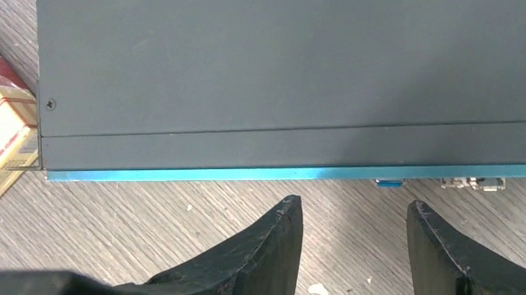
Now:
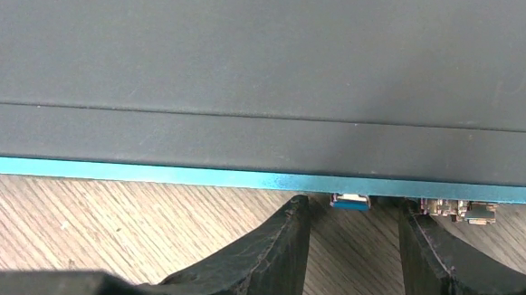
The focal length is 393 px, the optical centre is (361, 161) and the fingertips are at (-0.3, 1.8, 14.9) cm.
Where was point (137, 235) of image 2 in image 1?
[238, 212]
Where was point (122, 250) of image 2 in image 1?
[230, 222]
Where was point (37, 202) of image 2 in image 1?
[169, 192]
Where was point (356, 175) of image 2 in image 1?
[383, 165]
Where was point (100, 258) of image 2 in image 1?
[215, 229]
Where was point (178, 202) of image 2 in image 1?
[264, 186]
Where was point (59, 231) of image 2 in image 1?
[186, 212]
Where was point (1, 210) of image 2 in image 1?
[147, 200]
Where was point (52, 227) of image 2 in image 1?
[181, 209]
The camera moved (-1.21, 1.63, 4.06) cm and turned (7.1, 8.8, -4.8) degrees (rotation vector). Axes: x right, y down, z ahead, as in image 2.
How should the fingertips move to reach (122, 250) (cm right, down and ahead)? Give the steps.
Match in image 1: (230, 222)
Lens distortion: small, but the point shifts too little to triangulate reliably
Depth ≈ 15.0 cm
Right of the camera = (x - centre x) × depth / focal length = (122 - 361) × 15.0 / 393 = -9.1 cm
Down from the camera = (y - centre y) × depth / focal length = (250 - 161) × 15.0 / 393 = 3.4 cm
Offset = (right, down, depth) - fingertips = (-9.1, 3.4, 15.0) - (-0.3, 1.8, 14.9) = (-8.8, 1.6, 0.1) cm
Would the fingertips close on that exact spot? no
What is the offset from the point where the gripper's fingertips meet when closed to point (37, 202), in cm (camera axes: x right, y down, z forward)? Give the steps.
Match in image 1: (169, 192)
Lens distortion: small
Corrected for the turn = (169, 192) rotated by (-7.1, -8.8, 4.8) degrees = (79, 226)
Shift in x = 79 - 37 = 42 px
Pixels from centre = 79 - 361 = -282 px
Depth = (focal length × move right - pixels from centre × move ahead) / shift = (393 × (-1.21) - (-282) × 4.06) / 42 = (-475.53 - (-1144.92)) / 42 = 669.39 / 42 = 15.9 cm
Right of the camera ≈ -13.3 cm
Down from the camera ≈ 1.7 cm
Offset = (right, down, depth) - fingertips = (-13.3, 1.7, 15.9) - (-0.3, 1.8, 14.9) = (-13.0, -0.1, 1.0) cm
Would the fingertips close on that exact spot? no
